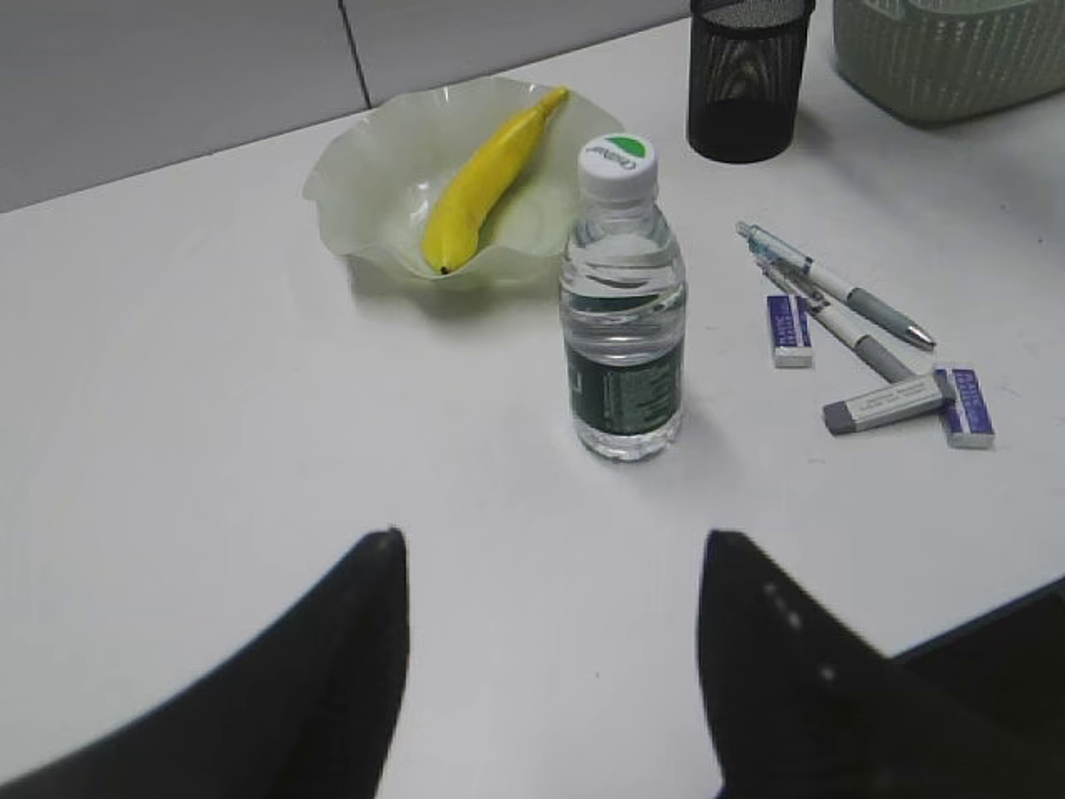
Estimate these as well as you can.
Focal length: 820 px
Prompt: Would the claim 'the banana sits to the left of the eraser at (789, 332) from the camera's view' be accurate?
Response: yes

Prompt: Assuming the bottle at (623, 298) and the banana were identical in real size, which would cover more pixels, the bottle at (623, 298) or the banana?
Response: the bottle

Prompt: In 'the bottle at (623, 298) is ___ the camera than the banana', which phrase, closer to or farther from, would make the sentence wrong?
Response: farther from

Prompt: If the bottle at (623, 298) slid steadily rightward across the picture while the eraser stayed put, would their side-to-side gap shrink at first?
Response: yes

